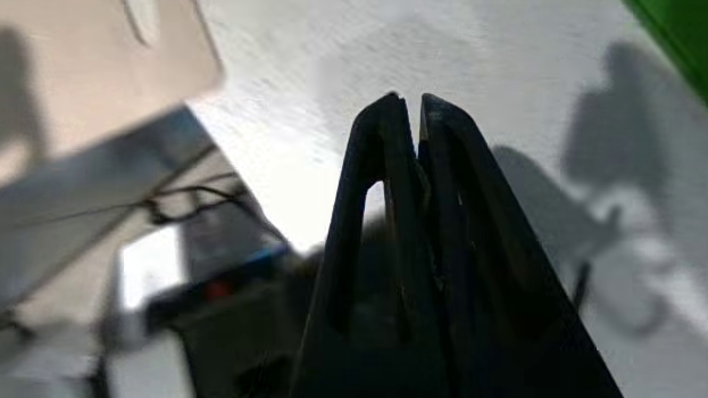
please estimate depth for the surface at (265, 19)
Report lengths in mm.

About 526 millimetres.

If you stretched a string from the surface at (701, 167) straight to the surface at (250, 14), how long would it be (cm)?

The distance is about 33.4 centimetres.

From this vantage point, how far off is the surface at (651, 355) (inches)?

Its depth is about 19.9 inches.

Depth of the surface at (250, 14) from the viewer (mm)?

Close to 528 millimetres.

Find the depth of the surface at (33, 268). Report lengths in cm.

The depth is 110.4 centimetres.

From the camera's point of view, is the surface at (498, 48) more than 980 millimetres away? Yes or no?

no

